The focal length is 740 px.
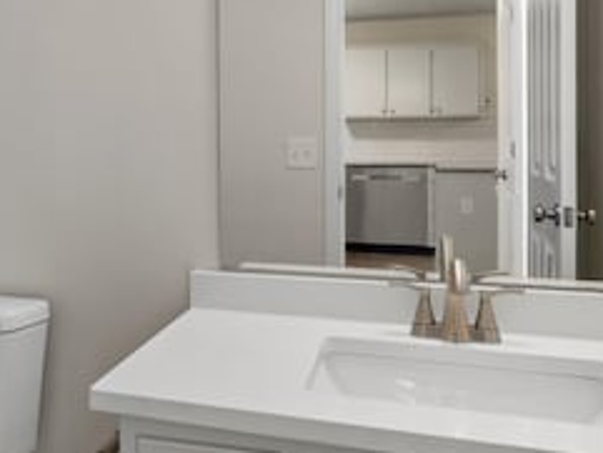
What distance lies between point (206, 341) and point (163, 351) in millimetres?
105

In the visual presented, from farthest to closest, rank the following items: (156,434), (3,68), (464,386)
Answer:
(3,68), (464,386), (156,434)

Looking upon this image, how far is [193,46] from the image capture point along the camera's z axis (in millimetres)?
1593

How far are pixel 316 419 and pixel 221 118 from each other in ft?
2.46

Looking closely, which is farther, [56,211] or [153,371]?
[56,211]

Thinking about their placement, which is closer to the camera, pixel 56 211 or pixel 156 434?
pixel 156 434

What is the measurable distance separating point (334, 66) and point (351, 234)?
351mm

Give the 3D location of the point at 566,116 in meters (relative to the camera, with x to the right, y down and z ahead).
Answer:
(0.47, -0.21, 1.50)

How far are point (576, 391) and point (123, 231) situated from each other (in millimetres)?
921

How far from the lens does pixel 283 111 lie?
5.24ft

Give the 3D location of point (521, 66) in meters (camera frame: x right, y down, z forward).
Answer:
(0.41, -0.32, 1.53)

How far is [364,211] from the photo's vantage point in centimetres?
161

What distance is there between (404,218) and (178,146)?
0.50 metres

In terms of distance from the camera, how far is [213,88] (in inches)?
63.0

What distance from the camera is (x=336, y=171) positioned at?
1602 millimetres

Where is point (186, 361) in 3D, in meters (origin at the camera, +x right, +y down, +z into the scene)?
(-0.20, 0.22, 1.26)

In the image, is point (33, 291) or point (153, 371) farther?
point (33, 291)

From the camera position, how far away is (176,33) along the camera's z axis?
1.59 meters

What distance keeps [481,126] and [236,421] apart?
81cm

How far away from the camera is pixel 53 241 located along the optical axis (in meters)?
1.70

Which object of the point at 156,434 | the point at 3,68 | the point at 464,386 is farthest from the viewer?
the point at 3,68

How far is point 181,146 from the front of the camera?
163cm

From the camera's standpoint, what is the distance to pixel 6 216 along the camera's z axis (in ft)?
5.64
